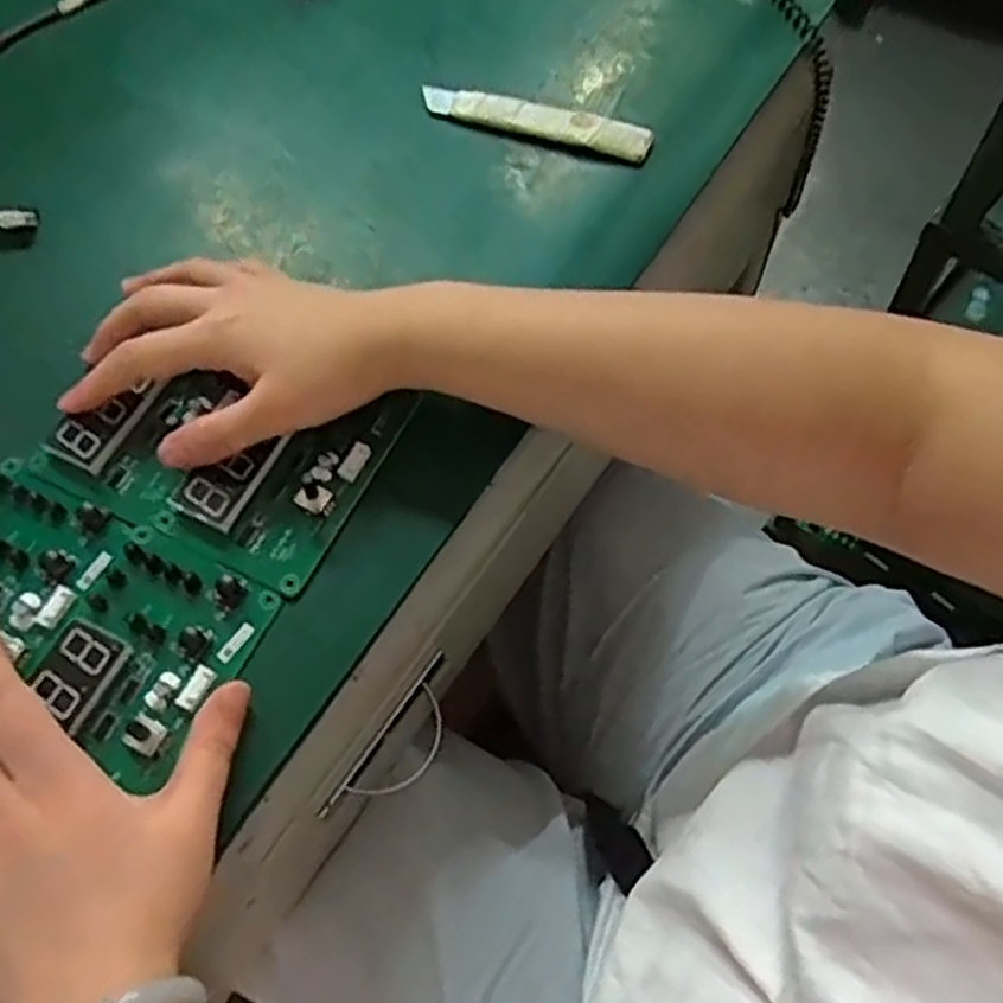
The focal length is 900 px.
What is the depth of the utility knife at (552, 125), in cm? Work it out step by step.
Edges: (421, 92), (651, 147)
Real size across the line of sight ≈ 13.6 cm
Size in the image = √((651 − 421)² + (147 − 92)²) = 236 px
Distance = focal length × real size / size in the image = 900 × 13.6 / 236 = 51.9 cm
